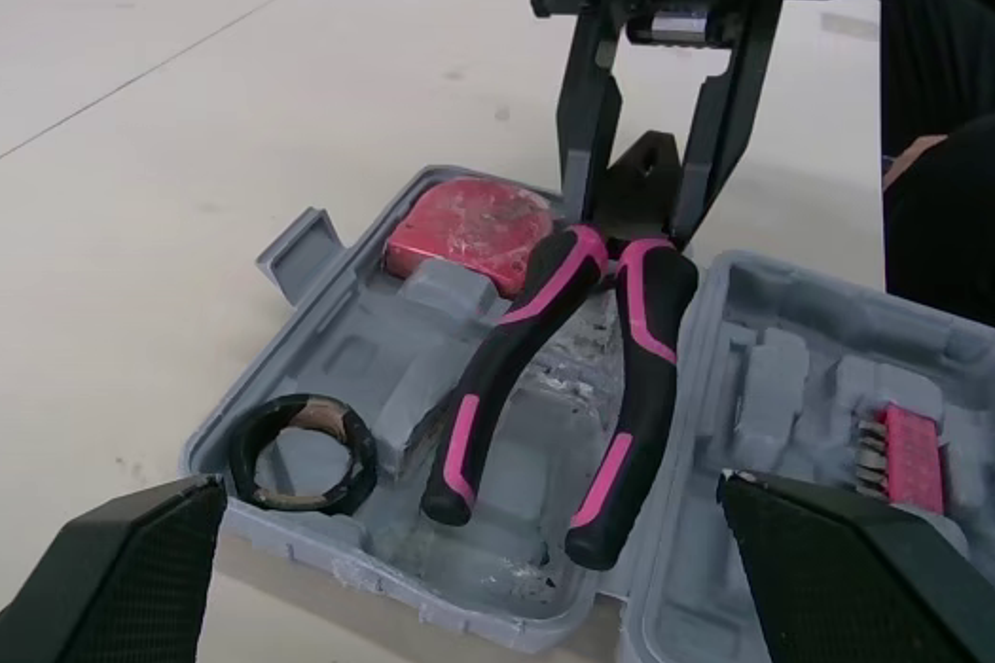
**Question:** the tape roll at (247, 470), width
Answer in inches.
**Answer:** 1.7 inches.

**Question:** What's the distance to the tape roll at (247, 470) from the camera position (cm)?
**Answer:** 21.2 centimetres.

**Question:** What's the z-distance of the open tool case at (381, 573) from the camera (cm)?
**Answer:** 18.6 centimetres.

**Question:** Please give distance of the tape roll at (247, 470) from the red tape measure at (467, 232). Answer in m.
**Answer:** 0.139 metres.

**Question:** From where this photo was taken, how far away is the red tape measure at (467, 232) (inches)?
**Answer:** 11.5 inches.

